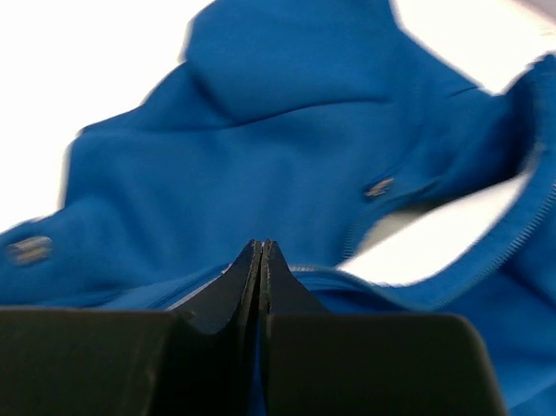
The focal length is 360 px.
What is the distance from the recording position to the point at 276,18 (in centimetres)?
29.9

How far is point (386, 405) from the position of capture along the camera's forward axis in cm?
2.9

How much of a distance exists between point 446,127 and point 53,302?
358 millimetres

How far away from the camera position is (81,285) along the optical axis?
26.5cm

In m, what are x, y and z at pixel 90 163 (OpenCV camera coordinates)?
(-0.148, -0.035, 0.285)

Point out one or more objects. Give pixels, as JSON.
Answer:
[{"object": "collar", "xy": [501, 232]}]

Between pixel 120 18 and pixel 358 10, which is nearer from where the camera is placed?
pixel 358 10

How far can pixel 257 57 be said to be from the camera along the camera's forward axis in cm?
29.0

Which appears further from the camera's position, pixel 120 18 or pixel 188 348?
pixel 120 18

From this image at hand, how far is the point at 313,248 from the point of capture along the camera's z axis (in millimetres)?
290

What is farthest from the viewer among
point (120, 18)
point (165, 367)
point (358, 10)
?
point (120, 18)

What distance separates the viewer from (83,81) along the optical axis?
338 mm

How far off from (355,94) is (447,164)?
0.11m

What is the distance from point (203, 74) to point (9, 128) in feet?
0.62

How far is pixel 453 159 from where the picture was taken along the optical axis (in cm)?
33.0

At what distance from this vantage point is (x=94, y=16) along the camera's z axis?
351mm

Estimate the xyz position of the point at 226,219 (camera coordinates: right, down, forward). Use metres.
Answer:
(-0.041, 0.009, 0.290)

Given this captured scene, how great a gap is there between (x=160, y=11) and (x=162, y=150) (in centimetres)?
16.6
